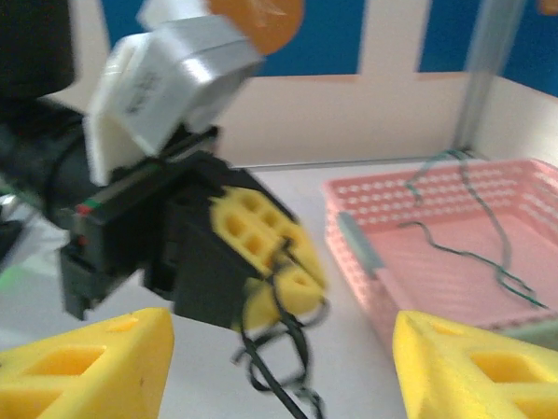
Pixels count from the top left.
Question: whats the distance to the pink basket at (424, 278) from the gripper fingers
A rough figure will do.
Answer: 33 centimeters

